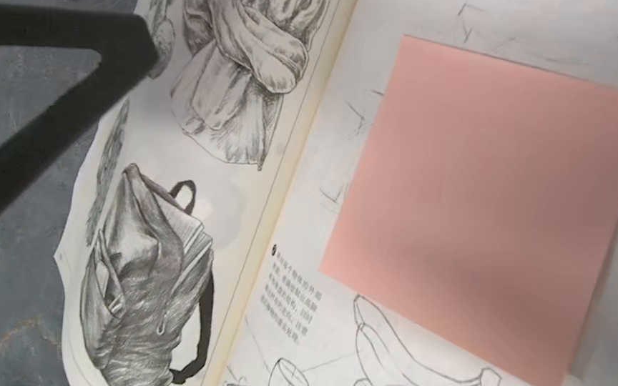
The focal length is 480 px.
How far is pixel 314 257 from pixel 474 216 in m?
0.066

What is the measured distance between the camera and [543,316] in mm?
134

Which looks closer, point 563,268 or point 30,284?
point 563,268

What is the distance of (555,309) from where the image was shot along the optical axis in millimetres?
132

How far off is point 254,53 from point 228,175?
4.7 cm

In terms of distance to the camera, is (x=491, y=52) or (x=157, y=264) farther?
(x=157, y=264)

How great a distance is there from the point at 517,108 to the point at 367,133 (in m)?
0.056

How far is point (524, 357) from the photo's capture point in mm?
137

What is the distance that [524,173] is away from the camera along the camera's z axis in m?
0.138

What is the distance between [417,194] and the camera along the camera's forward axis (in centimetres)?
16.1

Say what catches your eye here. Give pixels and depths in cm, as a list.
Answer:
- used sticky note [485,206]: 14.6 cm

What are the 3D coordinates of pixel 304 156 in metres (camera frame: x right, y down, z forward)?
(-0.001, -0.014, 0.195)

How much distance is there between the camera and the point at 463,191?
0.493 ft

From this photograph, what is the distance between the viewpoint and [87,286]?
23.8cm

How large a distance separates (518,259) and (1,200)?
14.5cm

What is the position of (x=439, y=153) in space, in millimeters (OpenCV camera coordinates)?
(44, -13, 156)

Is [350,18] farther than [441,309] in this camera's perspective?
Yes

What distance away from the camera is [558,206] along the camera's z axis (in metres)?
0.132
